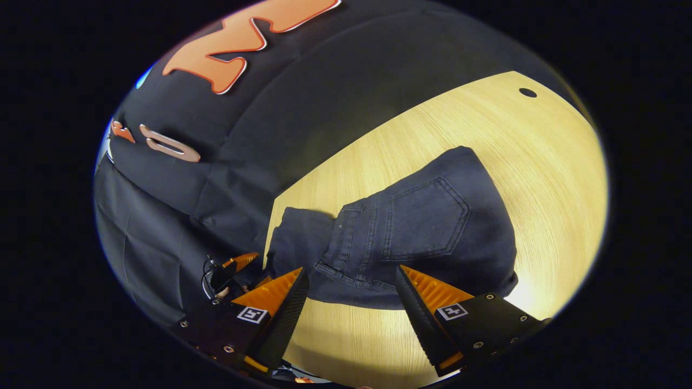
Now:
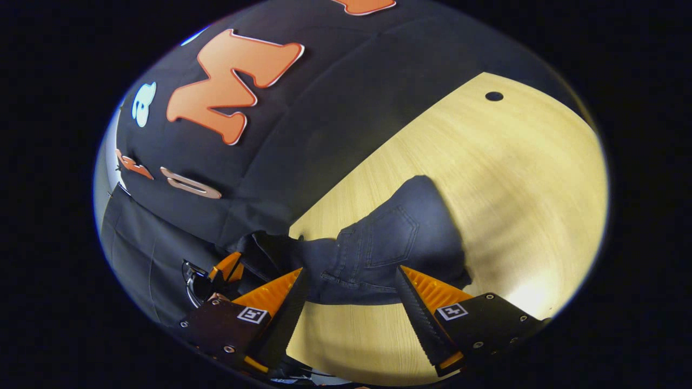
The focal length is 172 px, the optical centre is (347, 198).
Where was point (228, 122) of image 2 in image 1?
[224, 68]
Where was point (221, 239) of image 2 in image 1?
[197, 210]
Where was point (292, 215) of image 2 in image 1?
[279, 184]
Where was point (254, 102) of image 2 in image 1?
[261, 47]
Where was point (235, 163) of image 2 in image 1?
[221, 118]
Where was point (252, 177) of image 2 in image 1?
[238, 135]
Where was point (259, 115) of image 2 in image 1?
[263, 61]
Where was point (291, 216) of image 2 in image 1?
[278, 185]
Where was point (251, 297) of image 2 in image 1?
on the gripper
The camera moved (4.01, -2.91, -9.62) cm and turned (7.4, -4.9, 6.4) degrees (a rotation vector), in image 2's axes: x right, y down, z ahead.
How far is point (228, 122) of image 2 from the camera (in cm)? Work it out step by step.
In image 1: (224, 68)
Lens distortion: too large to triangulate
Depth ≈ 31.4 cm
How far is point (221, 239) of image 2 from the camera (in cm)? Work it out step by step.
In image 1: (197, 210)
Lens distortion: too large to triangulate
Depth ≈ 73.7 cm
